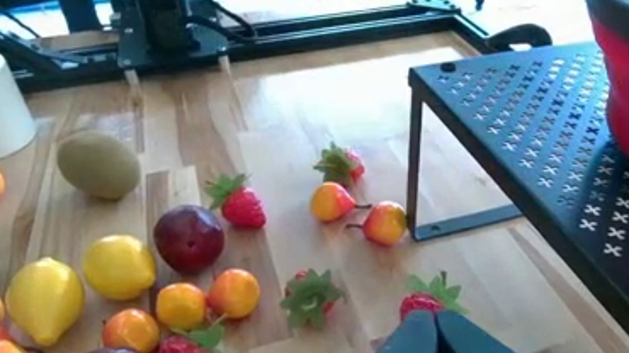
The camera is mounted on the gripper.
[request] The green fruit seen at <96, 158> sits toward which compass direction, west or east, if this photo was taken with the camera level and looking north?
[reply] West.
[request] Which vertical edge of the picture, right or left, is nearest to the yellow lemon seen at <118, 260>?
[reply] Left.
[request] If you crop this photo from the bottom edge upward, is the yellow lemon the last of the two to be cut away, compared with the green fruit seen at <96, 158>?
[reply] No.
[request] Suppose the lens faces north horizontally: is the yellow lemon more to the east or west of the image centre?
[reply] West.
